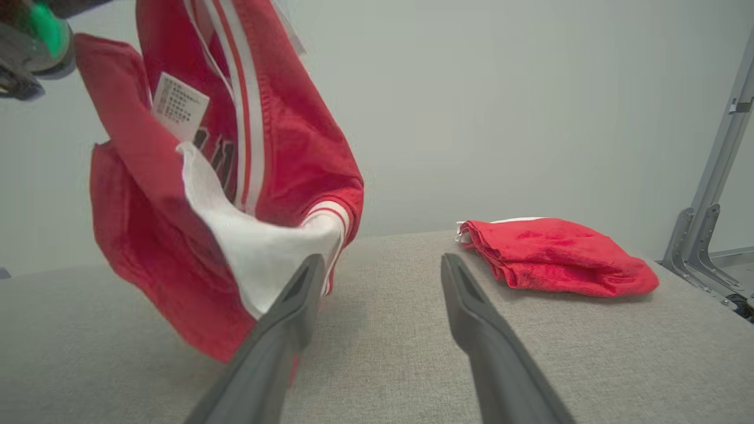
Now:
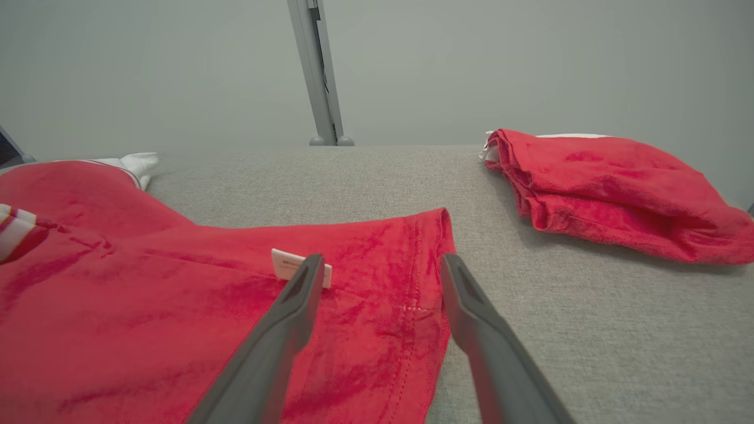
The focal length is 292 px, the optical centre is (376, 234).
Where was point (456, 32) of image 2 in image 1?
[415, 147]
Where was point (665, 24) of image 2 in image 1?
[563, 131]
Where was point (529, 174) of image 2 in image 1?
[497, 251]
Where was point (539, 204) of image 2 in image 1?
[509, 269]
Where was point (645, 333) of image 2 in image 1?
[597, 346]
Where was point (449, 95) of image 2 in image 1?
[415, 192]
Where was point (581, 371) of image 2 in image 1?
[563, 376]
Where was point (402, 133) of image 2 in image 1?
[379, 223]
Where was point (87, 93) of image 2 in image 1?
[79, 206]
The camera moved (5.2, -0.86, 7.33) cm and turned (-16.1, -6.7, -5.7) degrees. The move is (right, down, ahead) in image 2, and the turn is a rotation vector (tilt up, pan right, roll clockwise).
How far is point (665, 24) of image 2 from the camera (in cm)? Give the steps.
Match in image 1: (563, 131)
Lens distortion: too large to triangulate
Depth ≈ 46.1 cm
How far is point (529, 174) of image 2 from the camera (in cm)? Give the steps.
Match in image 1: (497, 251)
Lens distortion: small
Corrected for the turn = (497, 251) rotated by (16.1, 6.7, 5.7) degrees = (544, 181)
Parallax in x = 544 − 529 = 15 px
Pixels from centre = 544 − 376 = 168 px
Depth = (focal length × move right − pixels from centre × move ahead) ÷ parallax = (292 × 5.2 − 168 × 7.33) ÷ 15 = (1518.4 − 1231.44) ÷ 15 = 286.96 ÷ 15 = 19.1 cm
